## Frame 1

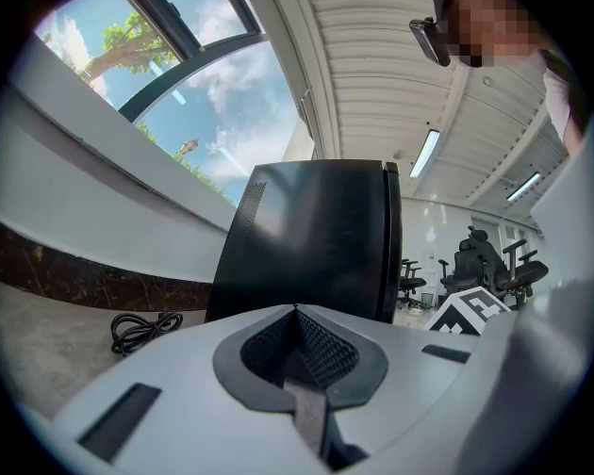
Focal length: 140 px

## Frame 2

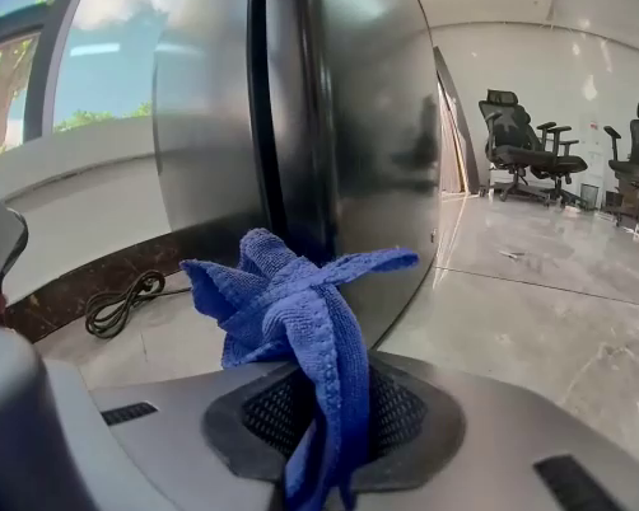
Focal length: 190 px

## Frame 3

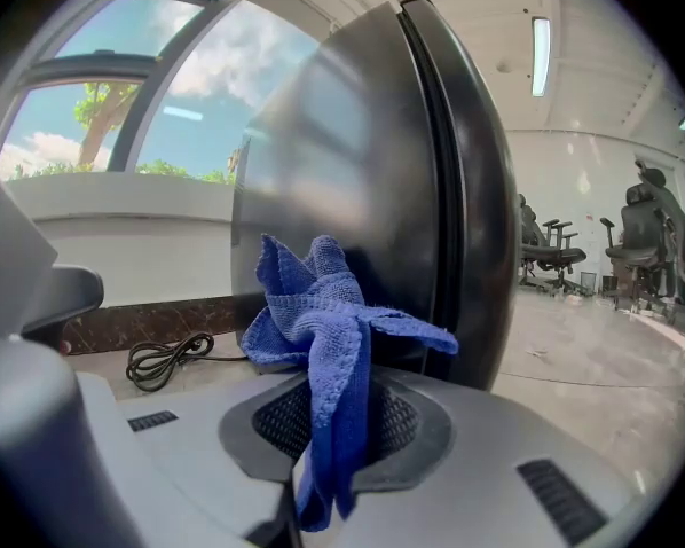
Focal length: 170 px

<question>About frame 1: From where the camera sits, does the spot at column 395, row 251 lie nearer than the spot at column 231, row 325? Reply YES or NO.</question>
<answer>NO</answer>
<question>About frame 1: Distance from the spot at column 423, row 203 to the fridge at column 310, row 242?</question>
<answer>Roughly 180.8 inches.</answer>
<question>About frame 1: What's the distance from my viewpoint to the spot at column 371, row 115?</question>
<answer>Roughly 72.4 inches from the viewpoint.</answer>
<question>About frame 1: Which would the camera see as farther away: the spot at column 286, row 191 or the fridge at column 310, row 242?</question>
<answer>The farther one is the spot at column 286, row 191.</answer>
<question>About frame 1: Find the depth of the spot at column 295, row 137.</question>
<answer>I'd estimate 70.2 inches.</answer>
